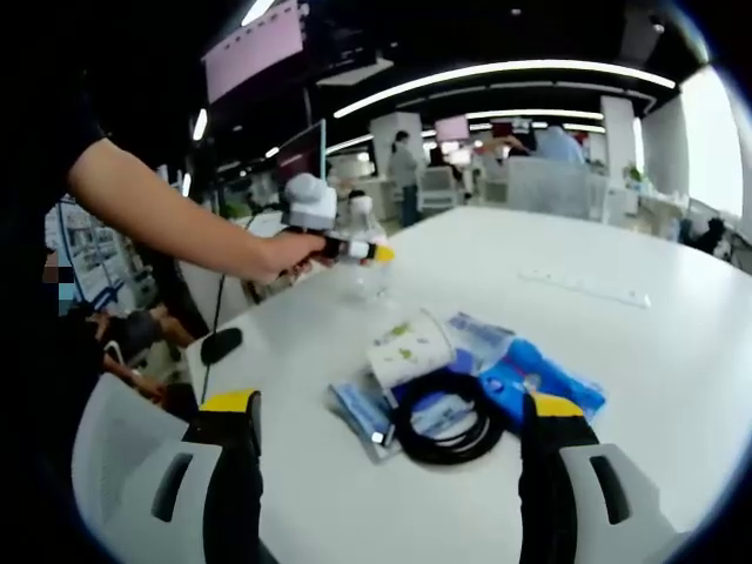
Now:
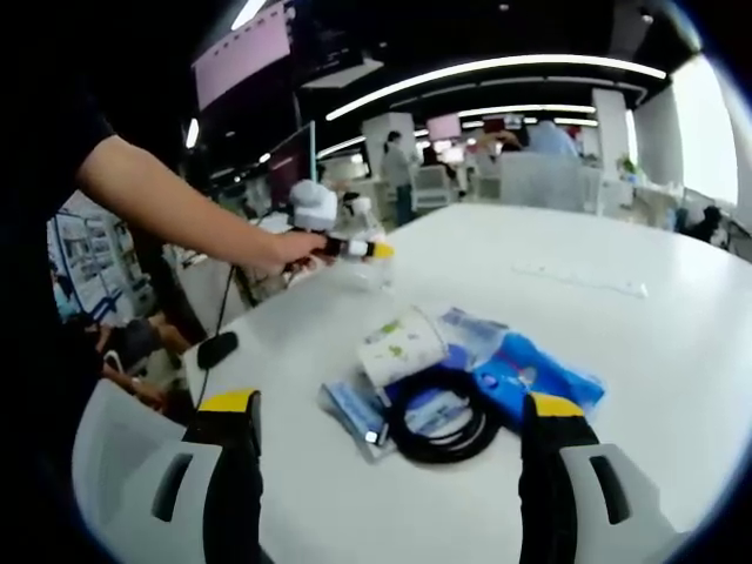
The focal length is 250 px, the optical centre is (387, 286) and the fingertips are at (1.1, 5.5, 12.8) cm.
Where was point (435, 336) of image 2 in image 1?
[443, 340]
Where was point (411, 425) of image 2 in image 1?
[417, 427]
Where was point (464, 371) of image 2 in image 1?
[470, 376]
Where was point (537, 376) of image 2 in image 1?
[541, 382]
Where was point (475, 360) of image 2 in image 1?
[481, 364]
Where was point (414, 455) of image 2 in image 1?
[419, 456]
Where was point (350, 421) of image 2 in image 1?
[357, 421]
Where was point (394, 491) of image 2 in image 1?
[398, 491]
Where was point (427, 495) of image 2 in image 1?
[430, 495]
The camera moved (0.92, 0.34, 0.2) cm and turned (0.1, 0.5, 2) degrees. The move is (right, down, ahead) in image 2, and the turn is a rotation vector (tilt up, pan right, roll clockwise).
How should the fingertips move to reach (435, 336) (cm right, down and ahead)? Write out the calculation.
Match in image 1: (443, 340)
Lens distortion: small
Without the rotation = (443, 340) rotated by (-0.1, -0.5, -2) degrees = (443, 338)
Disparity in x = 443 - 435 = 8 px, too small to triangulate
Depth ≈ 24.0 cm
Right of the camera ≈ 4.7 cm
Down from the camera ≈ 5.0 cm
Offset = (right, down, depth) - fingertips = (4.7, 5.0, 24.0) - (1.1, 5.5, 12.8) = (3.6, -0.5, 11.2) cm
Would closing now pinch that exact spot? no
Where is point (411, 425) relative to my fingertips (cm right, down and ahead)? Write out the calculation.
Match in image 1: (417, 427)
Lens distortion: too large to triangulate
Depth ≈ 21.3 cm
Right of the camera ≈ 2.3 cm
Down from the camera ≈ 13.5 cm
Offset = (right, down, depth) - fingertips = (2.3, 13.5, 21.3) - (1.1, 5.5, 12.8) = (1.2, 8.0, 8.5) cm
Would closing now pinch that exact spot? no
